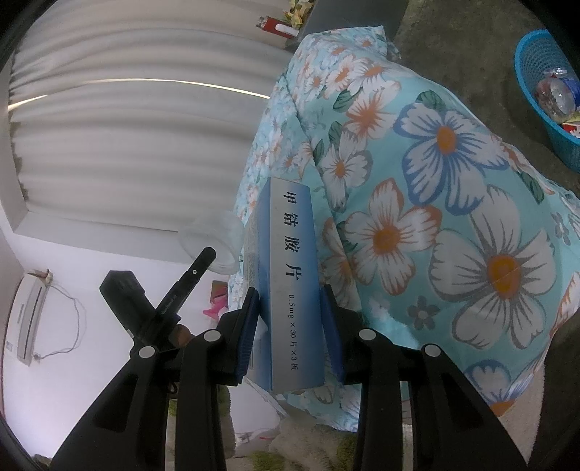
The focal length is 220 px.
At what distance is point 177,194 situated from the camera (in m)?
1.367

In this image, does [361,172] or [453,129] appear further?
[361,172]

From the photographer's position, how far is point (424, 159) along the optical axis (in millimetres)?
95

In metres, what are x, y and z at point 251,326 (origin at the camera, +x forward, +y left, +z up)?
(0.101, 0.017, -0.042)

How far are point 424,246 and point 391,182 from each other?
4.5cm

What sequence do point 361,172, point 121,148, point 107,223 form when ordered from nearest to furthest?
point 361,172 < point 121,148 < point 107,223

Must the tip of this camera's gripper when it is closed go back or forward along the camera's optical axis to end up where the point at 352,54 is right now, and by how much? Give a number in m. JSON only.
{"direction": "forward", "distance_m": 0.042}

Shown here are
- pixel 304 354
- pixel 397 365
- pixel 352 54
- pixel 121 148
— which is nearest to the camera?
pixel 397 365

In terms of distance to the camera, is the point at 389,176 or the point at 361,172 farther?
the point at 361,172

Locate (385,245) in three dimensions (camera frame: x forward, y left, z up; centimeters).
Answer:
(11.7, -5.5, -0.3)

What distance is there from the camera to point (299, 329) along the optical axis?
11.1 centimetres

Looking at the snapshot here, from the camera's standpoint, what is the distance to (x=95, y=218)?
1246 mm

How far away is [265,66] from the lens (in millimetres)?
886

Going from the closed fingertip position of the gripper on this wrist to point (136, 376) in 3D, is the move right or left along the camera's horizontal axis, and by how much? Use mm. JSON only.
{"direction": "left", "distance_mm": 54}

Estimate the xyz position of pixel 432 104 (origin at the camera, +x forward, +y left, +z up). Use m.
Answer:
(0.091, -0.083, 0.077)

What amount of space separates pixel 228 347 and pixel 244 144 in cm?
133.3

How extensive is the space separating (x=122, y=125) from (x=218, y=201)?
84.8 cm

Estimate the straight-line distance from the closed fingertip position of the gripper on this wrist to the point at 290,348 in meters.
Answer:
0.031

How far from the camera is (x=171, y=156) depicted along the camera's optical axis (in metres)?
1.175

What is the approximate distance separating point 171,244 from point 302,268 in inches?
63.56

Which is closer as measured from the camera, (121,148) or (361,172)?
(361,172)

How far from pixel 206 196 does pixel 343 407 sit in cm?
150.0

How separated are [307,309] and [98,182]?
5.524 feet

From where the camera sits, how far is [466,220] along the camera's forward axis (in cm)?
7.3

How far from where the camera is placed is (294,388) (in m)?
0.095

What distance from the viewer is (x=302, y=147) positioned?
0.238m

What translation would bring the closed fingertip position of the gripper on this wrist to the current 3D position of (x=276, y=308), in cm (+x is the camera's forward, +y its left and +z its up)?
(-1.8, 0.6, 0.1)
